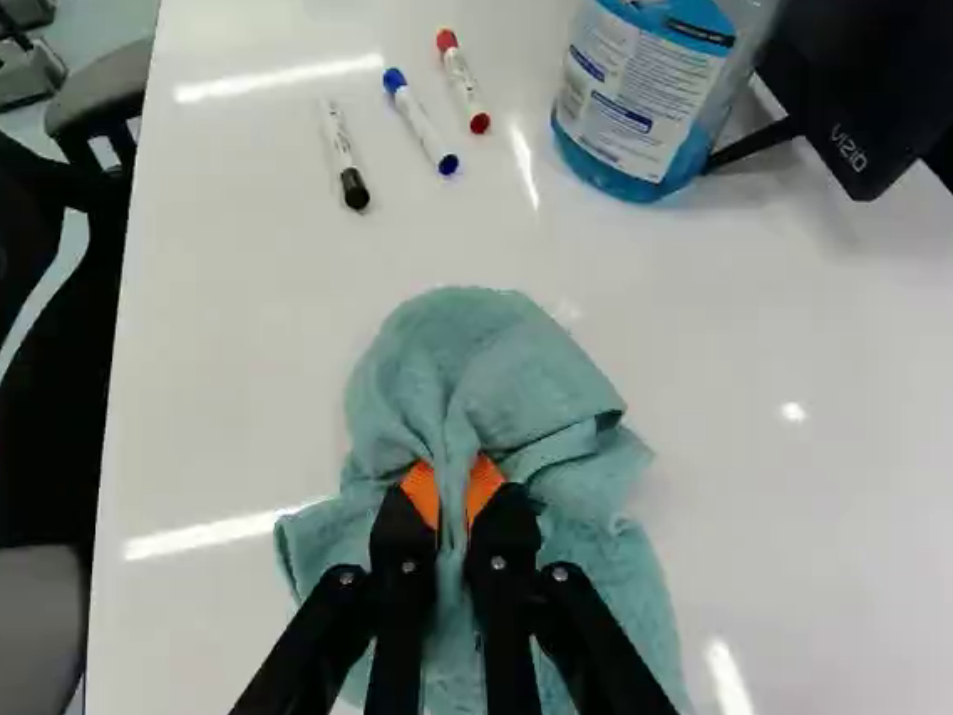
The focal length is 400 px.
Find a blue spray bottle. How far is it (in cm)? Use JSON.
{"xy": [659, 61], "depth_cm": 20.6}
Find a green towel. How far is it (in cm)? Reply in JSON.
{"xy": [469, 370], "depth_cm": 17.9}
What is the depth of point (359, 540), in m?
0.166
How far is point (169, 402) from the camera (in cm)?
24.4
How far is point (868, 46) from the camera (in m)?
0.196
